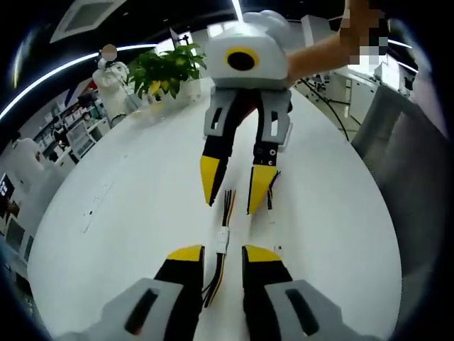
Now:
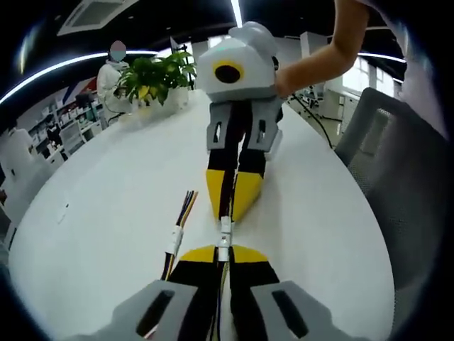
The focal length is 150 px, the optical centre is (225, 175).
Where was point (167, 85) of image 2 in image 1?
[177, 78]
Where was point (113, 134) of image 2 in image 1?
[125, 131]
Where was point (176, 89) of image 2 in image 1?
[188, 82]
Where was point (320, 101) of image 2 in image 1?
[327, 84]
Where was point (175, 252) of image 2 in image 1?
[225, 251]
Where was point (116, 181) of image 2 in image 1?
[143, 183]
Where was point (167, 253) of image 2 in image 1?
[217, 253]
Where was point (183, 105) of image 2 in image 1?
[196, 97]
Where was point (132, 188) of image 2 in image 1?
[164, 190]
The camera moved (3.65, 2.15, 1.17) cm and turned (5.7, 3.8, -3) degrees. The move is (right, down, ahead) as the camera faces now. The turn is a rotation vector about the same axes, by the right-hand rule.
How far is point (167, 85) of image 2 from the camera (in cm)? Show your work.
Match in image 1: (177, 78)
Lens distortion: too large to triangulate
Depth ≈ 51.6 cm
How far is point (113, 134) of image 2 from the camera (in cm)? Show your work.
Match in image 1: (125, 131)
Lens distortion: too large to triangulate
Depth ≈ 57.3 cm
